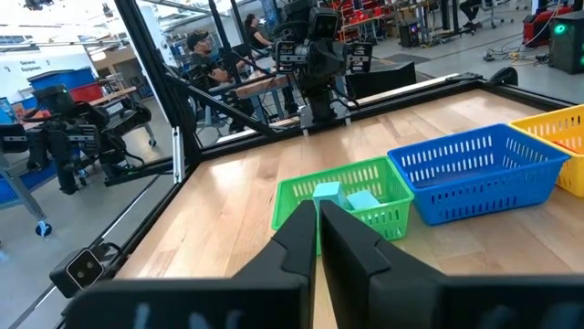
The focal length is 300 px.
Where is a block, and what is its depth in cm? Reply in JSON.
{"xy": [361, 200], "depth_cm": 34.9}
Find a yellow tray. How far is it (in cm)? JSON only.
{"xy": [557, 127], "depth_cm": 36.3}
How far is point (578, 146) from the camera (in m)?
0.363
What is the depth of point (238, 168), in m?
0.662
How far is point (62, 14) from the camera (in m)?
3.716
